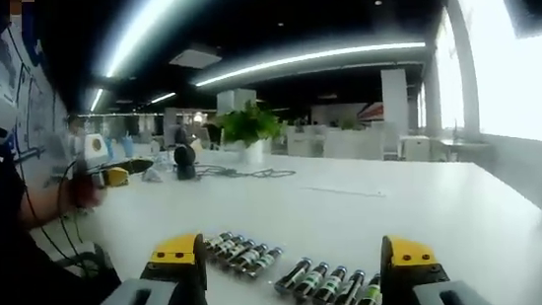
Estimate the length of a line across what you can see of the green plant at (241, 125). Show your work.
True span ≈ 28.0 cm
Opposite edges: (224, 132), (273, 115)
Span in pixels = √((273 - 224)² + (132 - 115)²) = 52 px
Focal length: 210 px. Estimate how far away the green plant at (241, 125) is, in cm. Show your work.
Depth = focal length · true span / span in pixels = 210 · 28.0 / 52 = 113.1 cm
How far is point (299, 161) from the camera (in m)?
1.185
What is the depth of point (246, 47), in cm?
376.4
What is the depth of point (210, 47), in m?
3.559
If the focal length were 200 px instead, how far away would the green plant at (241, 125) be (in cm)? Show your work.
Depth = focal length · true span / span in pixels = 200 · 28.0 / 52 = 107.7 cm
